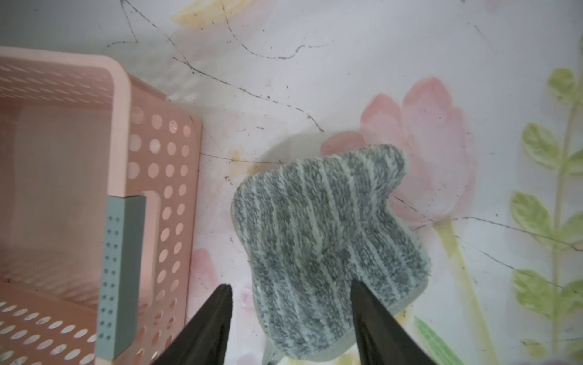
1. Horizontal and vertical move so the jaws point at the grey cloth seen at (322, 233), in inches? Answer in a sentence.
For the TCP to aim directly at the grey cloth seen at (322, 233), the required in-plane correction is 0.7 inches right and 0.3 inches up.
2. Looking at the image, does the pink perforated basket seen at (96, 138) sit to the right of the end effector?
no
3. find the forward offset of the pink perforated basket seen at (96, 138) from the fingertips along the approach axis
Measure in inches. Answer in a sentence.
In the gripper's forward direction, the gap from the tips to the pink perforated basket seen at (96, 138) measures 5.3 inches.
4. Should the arm shift up or down, in the image from its camera, to be aimed at the pink perforated basket seen at (96, 138)? Answer in a sentence.
From the wrist cam's viewpoint, getting the tool on the pink perforated basket seen at (96, 138) means going up.
5. Distance from the jaw tips to the grey cloth seen at (322, 233) along the approach axis, in inches? Answer in a sentence.
Moving straight along its axis, the tool tip reaches the level of the grey cloth seen at (322, 233) after 1.2 inches.
